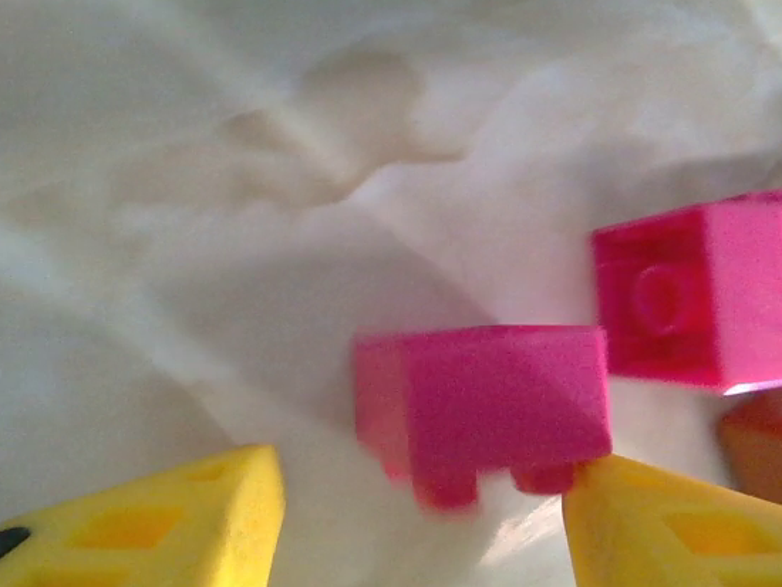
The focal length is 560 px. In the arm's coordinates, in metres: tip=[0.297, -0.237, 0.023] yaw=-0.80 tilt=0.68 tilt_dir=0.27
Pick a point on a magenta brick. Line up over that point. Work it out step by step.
Magenta brick: pixel (482, 404)
Going straight down, the gripper lands at: (420, 477)
Offset right in the image ≈ 0.000 m
Offset up in the image ≈ 0.015 m
Image right, in the arm's axes = (cos(yaw), sin(yaw)) = (cos(-0.80), sin(-0.80)) = (0.697, -0.717)
Image up, in the arm's axes = (-sin(yaw), cos(yaw)) = (0.717, 0.697)
Move = offset right × image right + offset up × image up = 0.000 × (0.697, -0.717) + 0.015 × (0.717, 0.697) = (0.011, 0.010) m
Target = tip + move = (0.297, -0.237) + (0.011, 0.010) = (0.308, -0.227) m
Distance to move = √(0.011² + 0.010²) = 0.015 m
Already lined up (within 0.02 m)? 0.015 < 0.02, so yes
